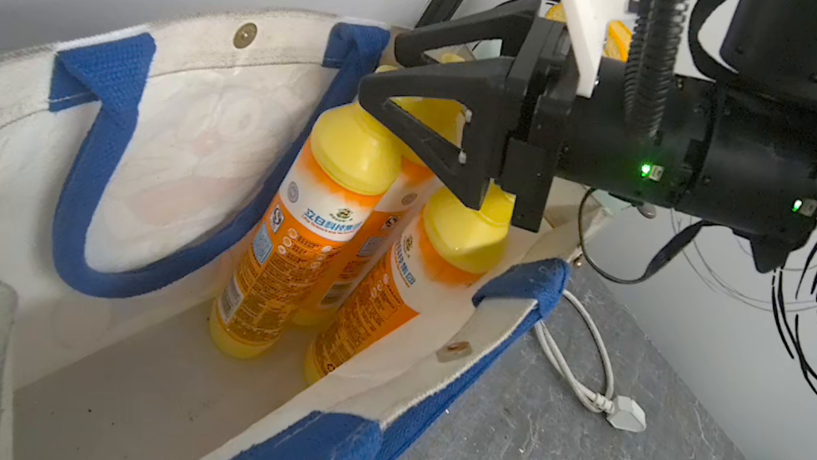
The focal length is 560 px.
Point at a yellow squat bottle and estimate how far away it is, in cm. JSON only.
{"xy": [346, 165], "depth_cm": 29.1}
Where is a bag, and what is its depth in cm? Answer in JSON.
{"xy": [41, 200], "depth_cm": 23.8}
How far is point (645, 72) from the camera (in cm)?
20.9
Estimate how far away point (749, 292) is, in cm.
67.7
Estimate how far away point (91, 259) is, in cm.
30.4
